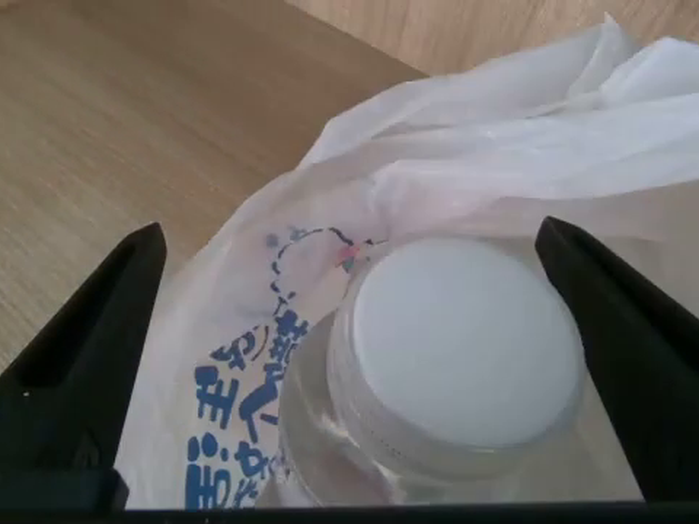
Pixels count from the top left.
1. How far is the point at <13, 320> to the point at <89, 58> (cm)? A rough figure will do. Number only.
23
2. The point at <185, 22> nearer to the lens than the point at <128, 109>? Return a boolean.
false
3. Find the distance between the point at <155, 70> and the camera. (Unit: cm) A rough figure will do. Number only.
36
4. Which of the two, the point at <13, 320> or the point at <310, 130>, is further from the camera?
point at <310, 130>
5. In this picture, how far from the camera is the point at <130, 131> (cm)? A rough figure will do. Number only.
33
